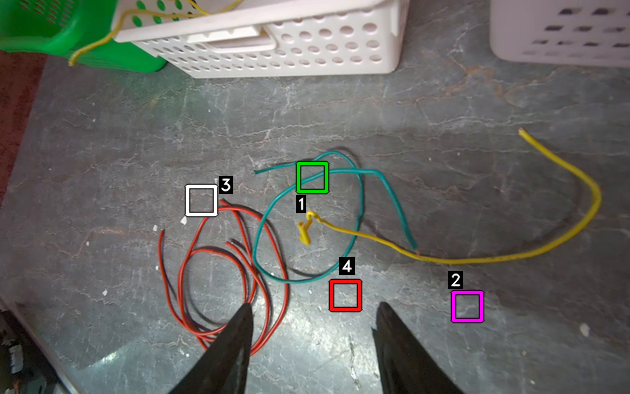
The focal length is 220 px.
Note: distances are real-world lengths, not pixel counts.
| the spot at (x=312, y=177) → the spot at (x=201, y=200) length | 13.2 cm |
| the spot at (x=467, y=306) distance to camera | 14.5 cm |
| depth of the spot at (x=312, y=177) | 19.7 cm |
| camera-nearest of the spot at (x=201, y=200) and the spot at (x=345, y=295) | the spot at (x=345, y=295) |
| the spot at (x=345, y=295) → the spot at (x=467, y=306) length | 8.1 cm |
